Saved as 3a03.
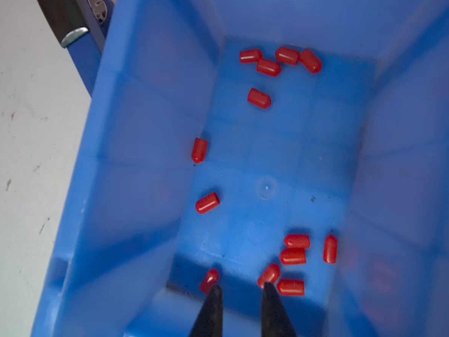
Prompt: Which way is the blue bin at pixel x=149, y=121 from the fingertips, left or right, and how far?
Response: left by 5.7 centimeters

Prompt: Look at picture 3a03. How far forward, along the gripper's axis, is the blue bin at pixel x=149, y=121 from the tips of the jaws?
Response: about 7.6 centimeters

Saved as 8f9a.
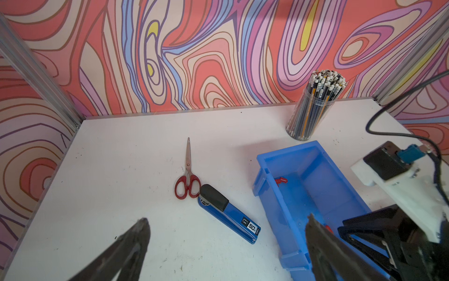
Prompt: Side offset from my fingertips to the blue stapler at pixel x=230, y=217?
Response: right by 1.1 centimeters

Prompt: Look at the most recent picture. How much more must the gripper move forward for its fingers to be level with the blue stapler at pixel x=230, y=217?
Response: about 15.2 centimeters

